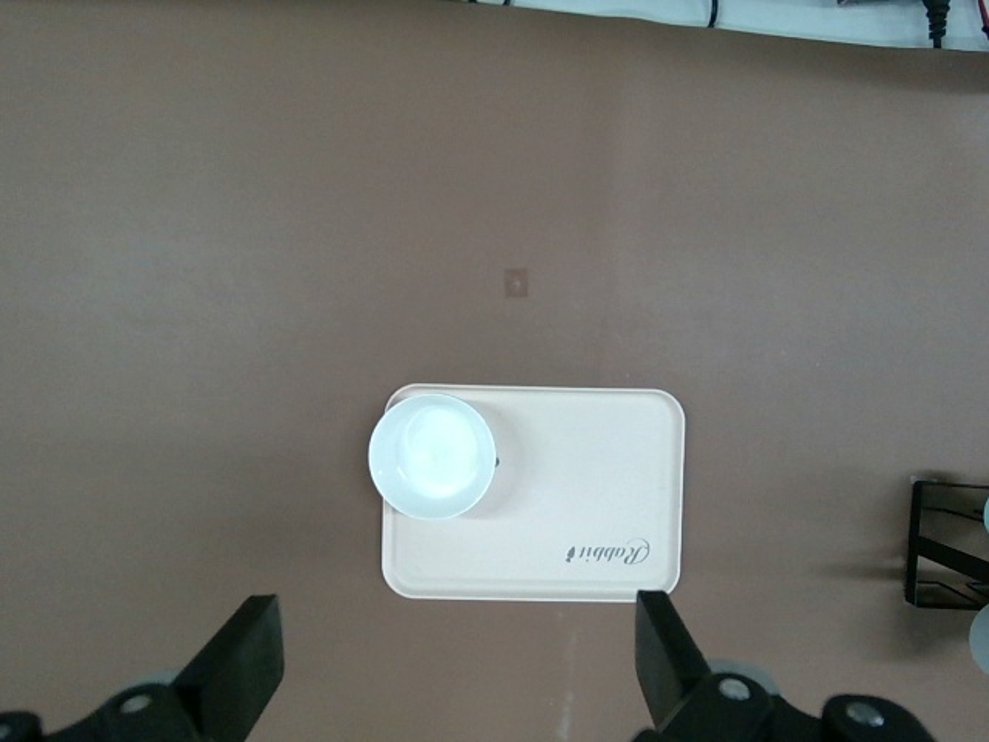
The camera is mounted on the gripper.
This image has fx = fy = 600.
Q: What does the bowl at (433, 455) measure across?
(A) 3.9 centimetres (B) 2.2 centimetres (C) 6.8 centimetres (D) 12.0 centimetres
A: D
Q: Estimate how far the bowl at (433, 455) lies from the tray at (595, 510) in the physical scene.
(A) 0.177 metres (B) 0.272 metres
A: A
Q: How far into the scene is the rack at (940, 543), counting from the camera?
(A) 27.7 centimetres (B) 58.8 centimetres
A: B
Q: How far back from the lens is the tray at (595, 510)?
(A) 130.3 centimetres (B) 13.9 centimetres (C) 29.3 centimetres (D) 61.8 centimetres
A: D
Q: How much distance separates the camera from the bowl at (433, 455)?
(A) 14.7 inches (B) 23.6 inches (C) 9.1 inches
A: B
